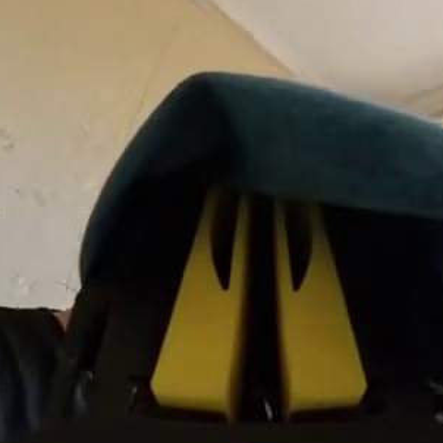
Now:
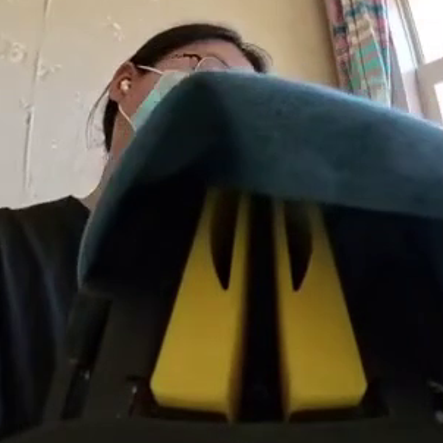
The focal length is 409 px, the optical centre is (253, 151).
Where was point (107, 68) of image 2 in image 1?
hidden
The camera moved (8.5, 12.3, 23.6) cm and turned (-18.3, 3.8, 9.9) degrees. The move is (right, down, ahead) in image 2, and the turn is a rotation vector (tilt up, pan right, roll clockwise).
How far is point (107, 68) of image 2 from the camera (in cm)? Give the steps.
In image 1: hidden, so can't triangulate
Depth by eye ~ 130.1 cm
